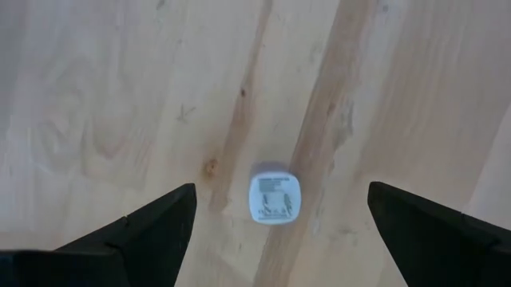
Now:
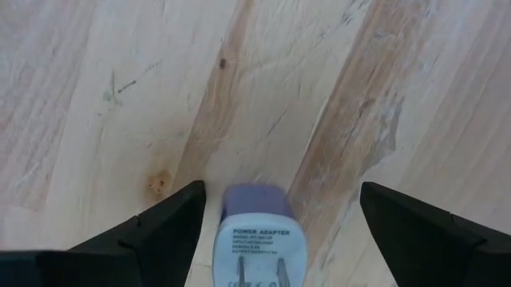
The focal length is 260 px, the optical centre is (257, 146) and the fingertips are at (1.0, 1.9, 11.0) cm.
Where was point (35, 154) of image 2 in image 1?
[139, 156]
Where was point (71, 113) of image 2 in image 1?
[159, 130]
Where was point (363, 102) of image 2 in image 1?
[328, 107]
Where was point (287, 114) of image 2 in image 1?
[283, 119]
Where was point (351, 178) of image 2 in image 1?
[328, 154]
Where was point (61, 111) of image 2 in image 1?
[153, 129]
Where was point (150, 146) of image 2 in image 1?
[204, 144]
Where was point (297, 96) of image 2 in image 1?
[288, 108]
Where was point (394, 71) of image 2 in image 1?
[344, 87]
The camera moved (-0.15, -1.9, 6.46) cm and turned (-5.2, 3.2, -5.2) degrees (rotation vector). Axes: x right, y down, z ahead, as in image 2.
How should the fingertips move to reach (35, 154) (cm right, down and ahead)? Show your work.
In image 1: (139, 156)
Lens distortion: small
Without the rotation = (139, 156) rotated by (5.2, -3.2, 5.2) degrees = (121, 121)
Shift in x = 121 - 35 = 86 px
Pixels from centre = 121 - 257 = -136 px
Depth = (focal length * move right - pixels from centre * move ahead) / shift = (260 * (-0.15) - (-136) * 6.46) / 86 = (-39 - (-878.56)) / 86 = 839.56 / 86 = 9.8 cm
Right of the camera ~ -8.5 cm
Down from the camera ~ 0.3 cm
Offset = (right, down, depth) - fingertips = (-8.5, 0.3, 9.8) - (1.0, 1.9, 11.0) = (-9.5, -1.6, -1.2) cm
Between the fingers? no
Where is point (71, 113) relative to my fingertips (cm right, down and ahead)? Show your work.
In image 1: (159, 130)
Lens distortion: small
Without the rotation = (159, 130) rotated by (5.2, -3.2, 5.2) degrees = (144, 96)
Shift in x = 144 - 71 = 73 px
Pixels from centre = 144 - 257 = -113 px
Depth = (focal length * move right - pixels from centre * move ahead) / shift = (260 * (-0.15) - (-113) * 6.46) / 73 = (-39 - (-729.98)) / 73 = 690.98 / 73 = 9.5 cm
Right of the camera = (x - centre x) * depth / focal length = (71 - 257) * 9.5 / 260 = -6.8 cm
Down from the camera = (y - centre y) * depth / focal length = (113 - 146) * 9.5 / 260 = -1.2 cm
Offset = (right, down, depth) - fingertips = (-6.8, -1.2, 9.5) - (1.0, 1.9, 11.0) = (-7.8, -3.1, -1.5) cm
Between the fingers? no
